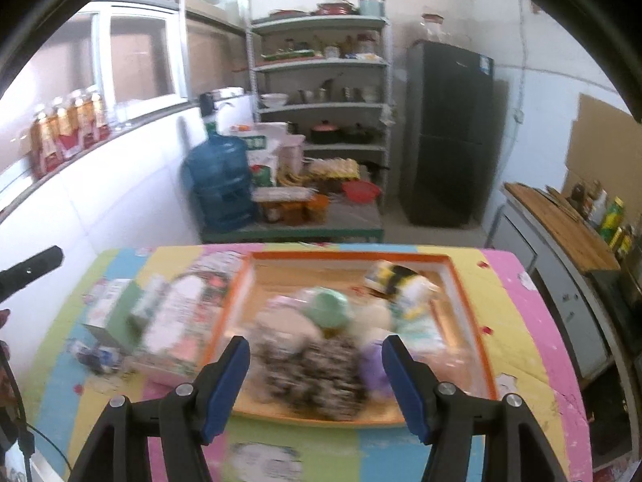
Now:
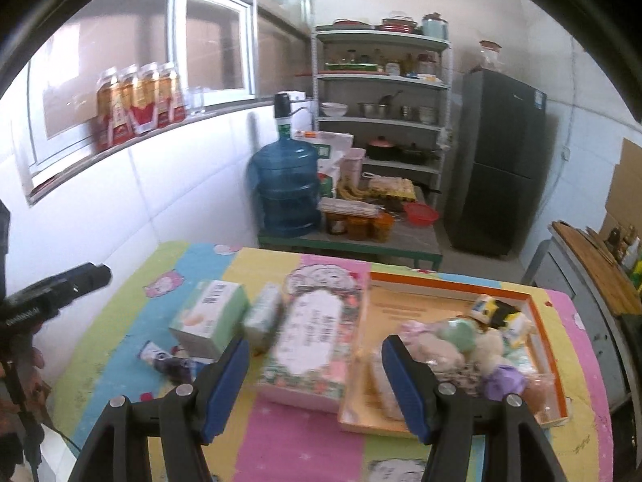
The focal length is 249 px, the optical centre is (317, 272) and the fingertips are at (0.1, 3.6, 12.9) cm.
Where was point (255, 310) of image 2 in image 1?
[141, 300]
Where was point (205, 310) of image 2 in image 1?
[105, 305]
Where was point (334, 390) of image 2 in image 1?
[179, 366]
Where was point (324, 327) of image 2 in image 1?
[182, 308]
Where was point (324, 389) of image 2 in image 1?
[171, 366]
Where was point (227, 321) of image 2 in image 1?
[121, 312]
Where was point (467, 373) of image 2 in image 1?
[329, 351]
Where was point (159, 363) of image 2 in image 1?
[81, 356]
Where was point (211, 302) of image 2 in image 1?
[109, 297]
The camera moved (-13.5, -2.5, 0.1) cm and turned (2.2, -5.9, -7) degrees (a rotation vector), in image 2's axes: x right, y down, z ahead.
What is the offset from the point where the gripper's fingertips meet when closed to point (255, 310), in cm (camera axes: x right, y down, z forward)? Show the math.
Same point in image 1: (141, 300)
Lens distortion: too large to triangulate
Depth by eye ≈ 28.5 cm
Right of the camera ≈ -7.3 cm
Down from the camera ≈ 4.5 cm
Offset = (right, down, depth) − fingertips = (-7.3, 4.5, 28.5) − (0.1, 3.6, 12.9) = (-7.4, 0.9, 15.6) cm
Is that point where the fingertips would close? no
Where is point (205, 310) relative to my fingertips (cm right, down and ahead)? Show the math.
Same point in image 1: (105, 305)
Lens distortion: too large to triangulate
Depth by eye ≈ 26.9 cm
Right of the camera ≈ -13.1 cm
Down from the camera ≈ 4.4 cm
Offset = (right, down, depth) − fingertips = (-13.1, 4.4, 26.9) − (0.1, 3.6, 12.9) = (-13.2, 0.8, 14.0) cm
Is that point where the fingertips would close? no
